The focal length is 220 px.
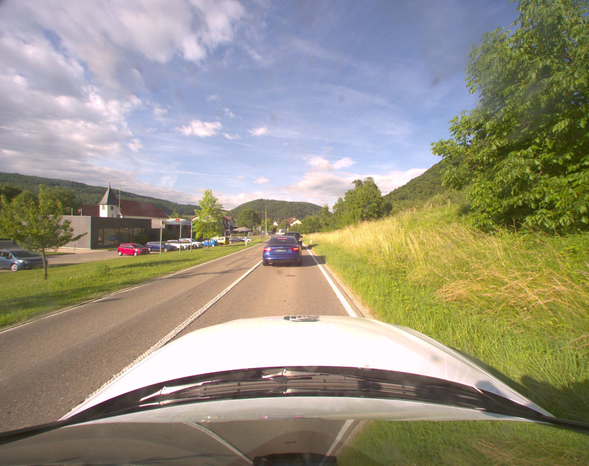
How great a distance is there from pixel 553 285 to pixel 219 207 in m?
31.2

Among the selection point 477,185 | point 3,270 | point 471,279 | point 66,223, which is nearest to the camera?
point 471,279

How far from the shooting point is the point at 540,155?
5.43 m

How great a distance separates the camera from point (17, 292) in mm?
7264

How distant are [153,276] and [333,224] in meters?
28.4

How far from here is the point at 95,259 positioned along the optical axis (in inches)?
949

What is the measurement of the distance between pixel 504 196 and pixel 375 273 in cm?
415

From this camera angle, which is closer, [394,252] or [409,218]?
[394,252]

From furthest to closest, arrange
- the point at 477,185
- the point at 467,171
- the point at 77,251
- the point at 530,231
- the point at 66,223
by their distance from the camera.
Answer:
the point at 77,251, the point at 66,223, the point at 467,171, the point at 477,185, the point at 530,231

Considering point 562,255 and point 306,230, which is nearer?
point 562,255

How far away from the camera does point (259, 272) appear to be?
8533 mm

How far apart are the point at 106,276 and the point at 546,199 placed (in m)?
15.5

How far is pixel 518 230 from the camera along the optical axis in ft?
21.0

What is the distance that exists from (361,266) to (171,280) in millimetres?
6475

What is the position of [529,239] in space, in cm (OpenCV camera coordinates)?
(599, 19, 572)

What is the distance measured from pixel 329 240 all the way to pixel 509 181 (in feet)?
54.0

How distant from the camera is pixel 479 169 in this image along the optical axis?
816cm

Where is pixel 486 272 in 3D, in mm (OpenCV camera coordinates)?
(3547, 764, 4155)

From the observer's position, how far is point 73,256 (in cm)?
2613

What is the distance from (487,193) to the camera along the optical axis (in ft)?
24.1

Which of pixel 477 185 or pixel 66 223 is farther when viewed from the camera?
pixel 66 223

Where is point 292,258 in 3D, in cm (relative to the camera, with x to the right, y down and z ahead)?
(-27, 114, 943)

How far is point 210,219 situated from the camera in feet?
95.6
